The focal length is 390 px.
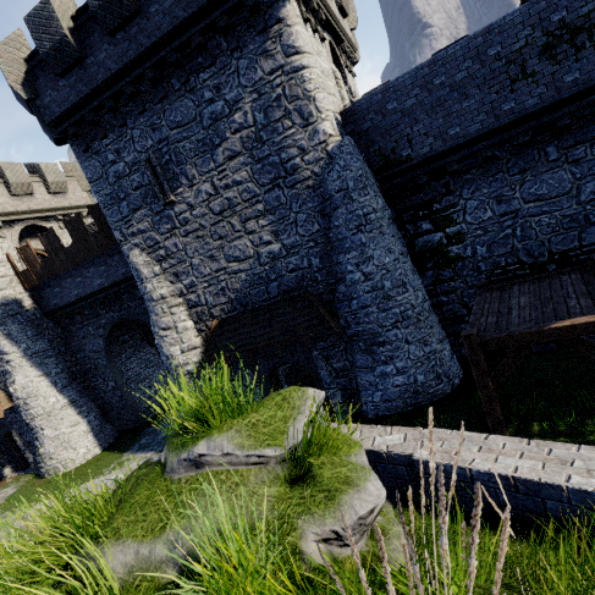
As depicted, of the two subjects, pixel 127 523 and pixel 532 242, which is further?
pixel 532 242

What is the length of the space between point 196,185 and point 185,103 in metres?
2.60

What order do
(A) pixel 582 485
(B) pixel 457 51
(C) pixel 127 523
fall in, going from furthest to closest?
(B) pixel 457 51 > (C) pixel 127 523 > (A) pixel 582 485

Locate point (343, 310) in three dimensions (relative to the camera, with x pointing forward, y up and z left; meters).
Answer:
(13.60, -0.51, -1.62)

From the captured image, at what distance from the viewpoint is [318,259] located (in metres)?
13.8

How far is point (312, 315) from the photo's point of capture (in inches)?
539

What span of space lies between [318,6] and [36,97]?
34.6 feet

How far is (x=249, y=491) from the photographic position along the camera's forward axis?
3.61 meters

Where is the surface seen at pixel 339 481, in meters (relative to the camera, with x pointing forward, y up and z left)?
(3.59, -1.76, -0.40)

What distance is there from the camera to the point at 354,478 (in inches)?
144

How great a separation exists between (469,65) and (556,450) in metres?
11.9

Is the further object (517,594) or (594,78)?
(594,78)

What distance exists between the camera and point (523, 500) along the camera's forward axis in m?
3.16

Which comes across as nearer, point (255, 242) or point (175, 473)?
point (175, 473)

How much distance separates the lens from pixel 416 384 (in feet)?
42.0

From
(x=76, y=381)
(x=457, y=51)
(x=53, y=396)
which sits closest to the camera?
(x=457, y=51)

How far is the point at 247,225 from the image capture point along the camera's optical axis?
561 inches

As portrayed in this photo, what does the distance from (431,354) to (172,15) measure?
43.9 ft

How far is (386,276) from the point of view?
12.6 meters

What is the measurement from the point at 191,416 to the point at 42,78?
15699mm

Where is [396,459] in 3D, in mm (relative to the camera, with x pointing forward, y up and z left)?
(4063, -1749, -1062)

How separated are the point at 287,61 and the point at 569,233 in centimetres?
1007

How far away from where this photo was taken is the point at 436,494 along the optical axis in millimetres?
3807
